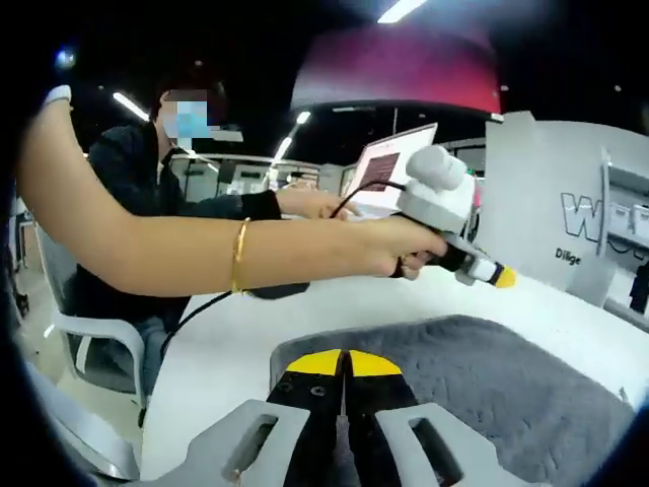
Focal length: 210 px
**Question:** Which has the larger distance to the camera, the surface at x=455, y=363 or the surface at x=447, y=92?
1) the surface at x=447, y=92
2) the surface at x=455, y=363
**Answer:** 1

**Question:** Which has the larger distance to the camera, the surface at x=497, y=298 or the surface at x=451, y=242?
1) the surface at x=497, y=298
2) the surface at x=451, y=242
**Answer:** 1

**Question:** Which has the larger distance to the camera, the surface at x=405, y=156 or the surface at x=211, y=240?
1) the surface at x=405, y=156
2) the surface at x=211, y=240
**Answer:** 1

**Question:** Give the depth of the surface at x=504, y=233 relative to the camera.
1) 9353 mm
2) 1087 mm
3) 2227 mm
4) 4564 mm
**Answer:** 3

